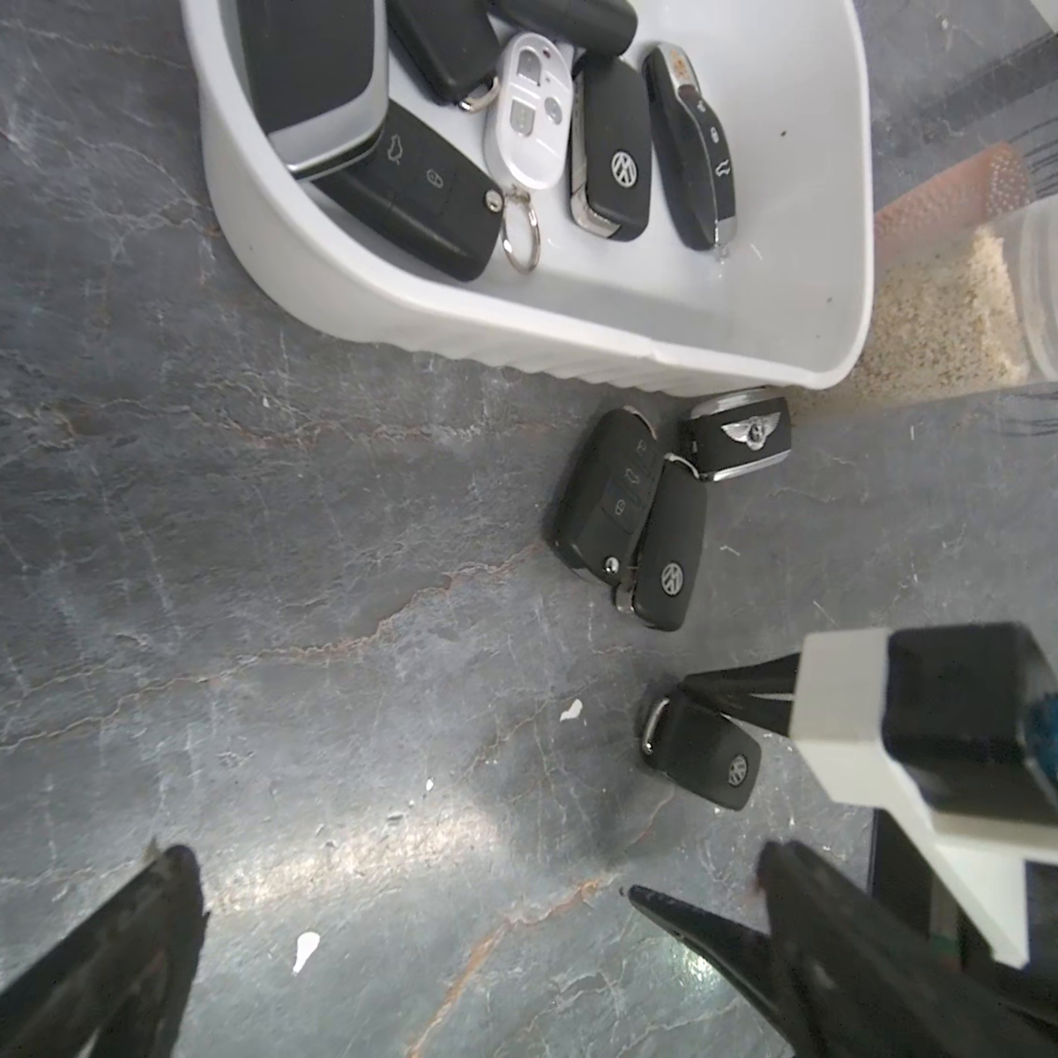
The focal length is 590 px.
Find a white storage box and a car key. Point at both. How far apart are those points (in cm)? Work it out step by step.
White storage box: pixel (643, 314), depth ≈ 25.5 cm
Car key: pixel (420, 192), depth ≈ 18.1 cm
Gap in the image plane ≈ 8.9 cm
Depth gap = 25.5 - 18.1 = 7.4 cm
Distance = sqrt(gap in the image plane^2 + depth gap^2) = sqrt(8.9^2 + 7.4^2) = 11.6 cm
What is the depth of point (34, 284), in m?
0.146
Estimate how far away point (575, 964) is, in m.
0.232
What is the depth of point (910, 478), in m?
0.388
